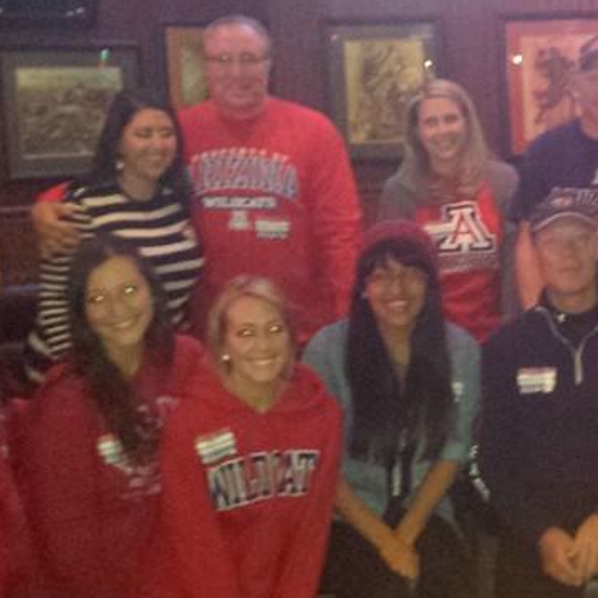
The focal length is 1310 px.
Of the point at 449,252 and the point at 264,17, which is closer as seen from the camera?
the point at 449,252

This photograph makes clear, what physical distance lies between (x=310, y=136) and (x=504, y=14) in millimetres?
1365

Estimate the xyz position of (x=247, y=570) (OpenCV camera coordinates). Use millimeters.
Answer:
(-103, 542, 2635)

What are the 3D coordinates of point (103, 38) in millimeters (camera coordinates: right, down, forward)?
(-599, -797, 3983)

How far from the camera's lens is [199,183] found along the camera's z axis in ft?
10.7

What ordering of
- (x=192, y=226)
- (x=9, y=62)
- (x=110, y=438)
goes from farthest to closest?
1. (x=9, y=62)
2. (x=192, y=226)
3. (x=110, y=438)

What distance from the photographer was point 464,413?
117 inches

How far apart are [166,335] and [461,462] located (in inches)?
29.7

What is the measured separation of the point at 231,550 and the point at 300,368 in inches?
16.3

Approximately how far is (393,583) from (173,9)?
2094 mm

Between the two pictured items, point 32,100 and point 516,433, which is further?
point 32,100

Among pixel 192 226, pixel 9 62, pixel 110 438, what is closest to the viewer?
pixel 110 438

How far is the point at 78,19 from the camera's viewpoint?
12.9ft

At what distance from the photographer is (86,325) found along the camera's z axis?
2.60 meters

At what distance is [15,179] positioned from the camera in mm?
3876

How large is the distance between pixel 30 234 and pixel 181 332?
37.9 inches

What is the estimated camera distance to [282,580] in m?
2.65

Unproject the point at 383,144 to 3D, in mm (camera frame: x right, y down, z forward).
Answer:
(280, -511, 4349)

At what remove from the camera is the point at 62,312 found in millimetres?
2961

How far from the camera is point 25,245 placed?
3.92 m

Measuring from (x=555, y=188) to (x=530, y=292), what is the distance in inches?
11.5

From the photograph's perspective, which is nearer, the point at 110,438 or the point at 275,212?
the point at 110,438

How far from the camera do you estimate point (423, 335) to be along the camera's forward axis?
293 centimetres
